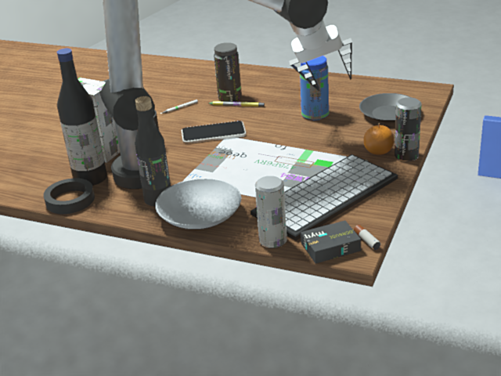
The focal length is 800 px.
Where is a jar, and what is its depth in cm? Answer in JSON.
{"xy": [311, 95], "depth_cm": 189.9}
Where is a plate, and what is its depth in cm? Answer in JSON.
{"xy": [381, 106], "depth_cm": 196.7}
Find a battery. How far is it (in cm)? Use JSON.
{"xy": [367, 237], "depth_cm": 149.4}
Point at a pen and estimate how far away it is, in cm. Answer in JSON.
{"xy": [237, 104], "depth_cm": 202.7}
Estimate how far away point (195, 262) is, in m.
2.98
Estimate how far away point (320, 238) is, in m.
1.48
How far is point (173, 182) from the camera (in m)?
1.74
